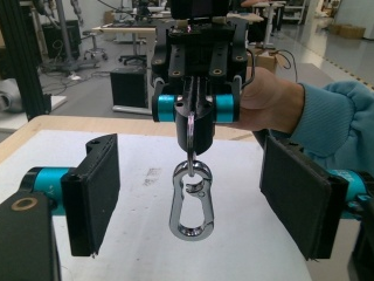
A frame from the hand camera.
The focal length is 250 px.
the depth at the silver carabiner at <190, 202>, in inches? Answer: 15.4 inches
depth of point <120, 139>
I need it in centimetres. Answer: 54.6 centimetres
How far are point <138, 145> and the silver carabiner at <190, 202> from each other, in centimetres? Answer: 19.6 centimetres
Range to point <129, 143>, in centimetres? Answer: 53.5 centimetres
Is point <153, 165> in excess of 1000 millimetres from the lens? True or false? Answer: False
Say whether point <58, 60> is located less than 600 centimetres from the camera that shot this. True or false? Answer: True
